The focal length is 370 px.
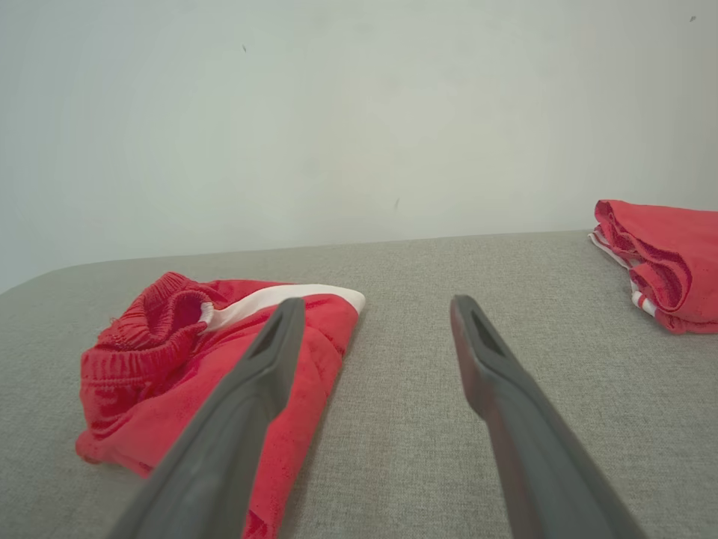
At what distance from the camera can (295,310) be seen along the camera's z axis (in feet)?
0.340

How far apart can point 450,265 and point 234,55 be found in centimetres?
46.4

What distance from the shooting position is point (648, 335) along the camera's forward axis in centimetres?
22.8

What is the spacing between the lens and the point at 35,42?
0.638m

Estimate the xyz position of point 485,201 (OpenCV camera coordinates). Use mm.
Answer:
(200, -107, 574)

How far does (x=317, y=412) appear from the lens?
0.204 m

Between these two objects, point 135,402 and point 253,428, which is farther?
point 135,402

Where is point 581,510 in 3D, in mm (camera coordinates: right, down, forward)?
(34, 37, 50)

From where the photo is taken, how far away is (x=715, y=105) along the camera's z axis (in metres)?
0.448

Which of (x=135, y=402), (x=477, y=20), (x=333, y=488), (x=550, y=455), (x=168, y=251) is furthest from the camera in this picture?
(x=168, y=251)

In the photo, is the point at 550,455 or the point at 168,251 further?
the point at 168,251

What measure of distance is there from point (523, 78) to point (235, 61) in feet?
1.355

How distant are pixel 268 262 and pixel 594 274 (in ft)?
1.094

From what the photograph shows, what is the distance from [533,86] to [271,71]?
375 millimetres

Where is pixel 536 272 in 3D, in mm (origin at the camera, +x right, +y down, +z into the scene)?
(162, 3, 323)

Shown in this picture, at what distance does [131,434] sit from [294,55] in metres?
0.536

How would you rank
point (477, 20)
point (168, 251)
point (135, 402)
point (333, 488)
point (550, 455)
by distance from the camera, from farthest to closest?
point (168, 251)
point (477, 20)
point (135, 402)
point (333, 488)
point (550, 455)

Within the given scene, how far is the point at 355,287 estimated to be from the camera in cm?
34.4

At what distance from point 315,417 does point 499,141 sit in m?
0.486

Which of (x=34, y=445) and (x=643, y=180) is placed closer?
(x=34, y=445)

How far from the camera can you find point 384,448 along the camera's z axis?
19.1 centimetres

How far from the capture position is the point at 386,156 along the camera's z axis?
1.912 feet

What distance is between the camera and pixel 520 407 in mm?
69
